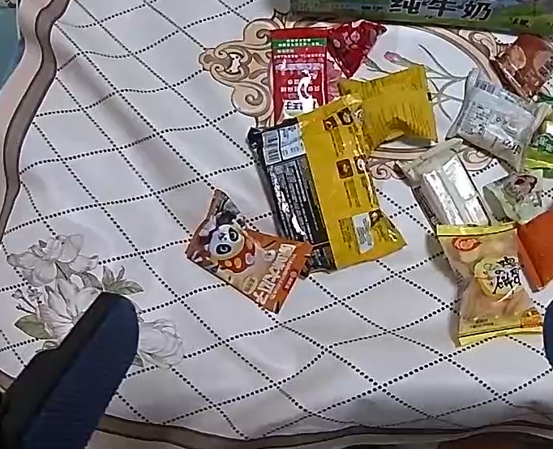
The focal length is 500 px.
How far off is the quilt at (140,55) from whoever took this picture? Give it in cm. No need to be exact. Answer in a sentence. Relative to the camera, the quilt at (140,55) sits at a depth of 46 cm.
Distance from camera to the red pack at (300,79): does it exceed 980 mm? no
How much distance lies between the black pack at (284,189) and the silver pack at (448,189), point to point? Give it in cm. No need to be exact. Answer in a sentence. The segment joining the black pack at (284,189) and the silver pack at (448,189) has a length of 14 cm.
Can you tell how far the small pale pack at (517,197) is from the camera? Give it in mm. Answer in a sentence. In camera coordinates, the small pale pack at (517,197) has a depth of 411 mm.
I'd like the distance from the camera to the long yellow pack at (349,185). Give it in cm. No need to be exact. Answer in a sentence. The range from the camera to the long yellow pack at (349,185) is 43 cm.
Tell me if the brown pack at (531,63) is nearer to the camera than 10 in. no
